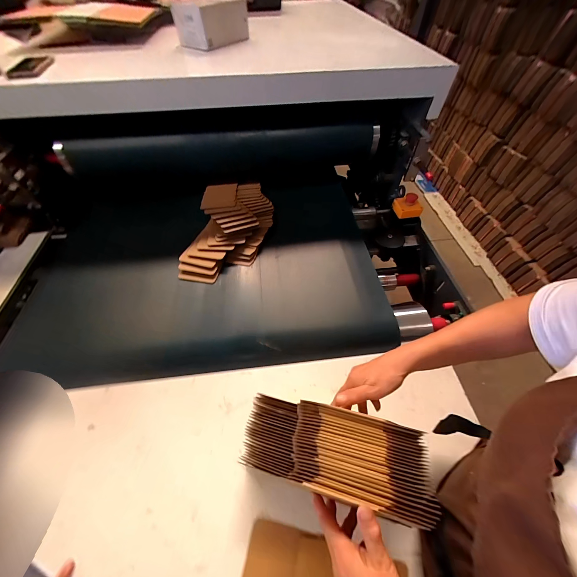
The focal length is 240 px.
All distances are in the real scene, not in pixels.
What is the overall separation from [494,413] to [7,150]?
1499 millimetres

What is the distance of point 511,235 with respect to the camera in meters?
1.771

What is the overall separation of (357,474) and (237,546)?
303 millimetres

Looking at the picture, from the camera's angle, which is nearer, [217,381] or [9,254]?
[217,381]

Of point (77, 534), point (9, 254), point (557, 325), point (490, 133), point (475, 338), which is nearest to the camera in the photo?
point (557, 325)

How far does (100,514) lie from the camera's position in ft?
1.443

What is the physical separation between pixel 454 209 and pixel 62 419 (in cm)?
287.6

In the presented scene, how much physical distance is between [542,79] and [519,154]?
0.419 m

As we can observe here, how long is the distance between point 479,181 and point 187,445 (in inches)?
105.95

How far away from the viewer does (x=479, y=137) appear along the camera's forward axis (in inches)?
81.81

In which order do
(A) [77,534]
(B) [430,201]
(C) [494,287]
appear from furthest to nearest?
(B) [430,201] → (C) [494,287] → (A) [77,534]

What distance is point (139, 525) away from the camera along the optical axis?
433 millimetres

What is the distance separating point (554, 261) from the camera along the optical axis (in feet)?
5.031

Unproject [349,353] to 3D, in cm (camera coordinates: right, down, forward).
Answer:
(16.1, 17.0, 63.6)

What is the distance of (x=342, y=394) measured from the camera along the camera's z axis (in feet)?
1.191

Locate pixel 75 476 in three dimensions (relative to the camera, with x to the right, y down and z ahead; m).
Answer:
(-0.415, 0.365, 0.473)

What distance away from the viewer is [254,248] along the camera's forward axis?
2.498 feet

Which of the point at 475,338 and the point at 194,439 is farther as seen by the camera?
the point at 194,439

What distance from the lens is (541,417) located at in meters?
0.222

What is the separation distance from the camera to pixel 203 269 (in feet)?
2.354

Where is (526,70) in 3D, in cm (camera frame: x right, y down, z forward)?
(162.9, -149.4, 166.7)

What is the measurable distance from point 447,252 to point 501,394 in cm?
185.6

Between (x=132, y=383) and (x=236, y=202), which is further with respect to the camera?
(x=236, y=202)
